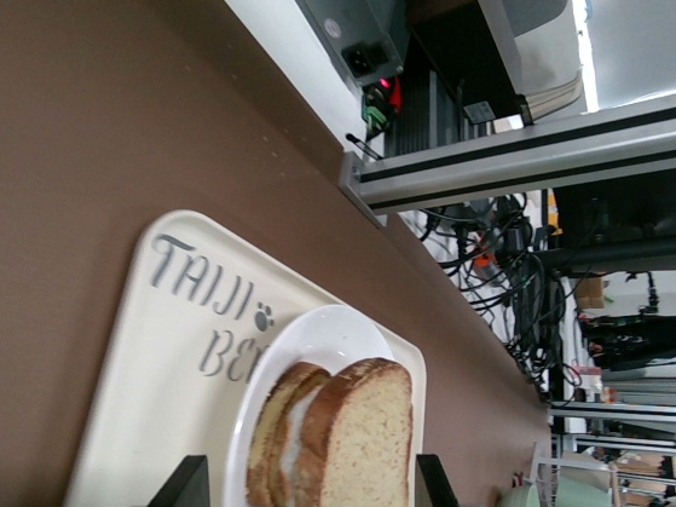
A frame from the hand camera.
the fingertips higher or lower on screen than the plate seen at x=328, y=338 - Lower
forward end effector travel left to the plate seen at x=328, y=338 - 18.9 centimetres
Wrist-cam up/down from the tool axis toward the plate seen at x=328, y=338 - Up
